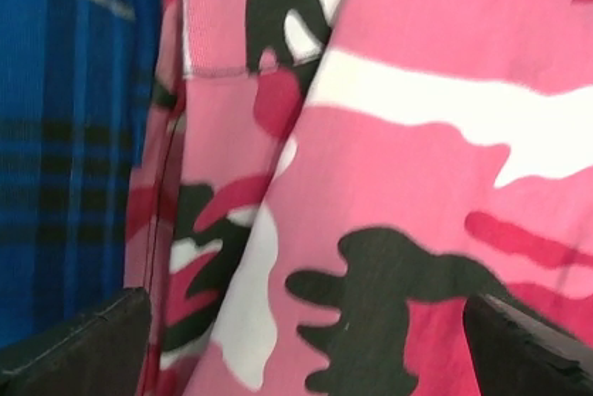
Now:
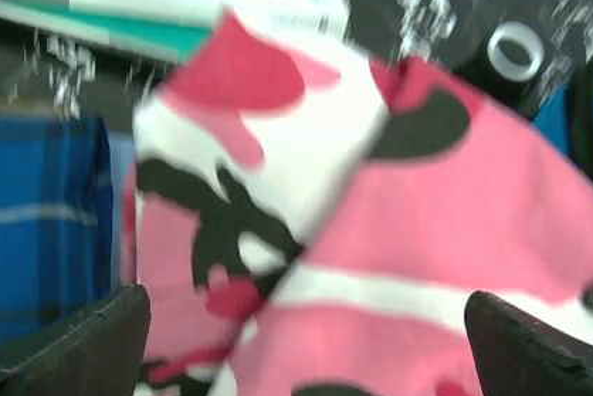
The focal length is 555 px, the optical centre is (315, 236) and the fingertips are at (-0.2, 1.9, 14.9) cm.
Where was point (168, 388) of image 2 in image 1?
[209, 242]
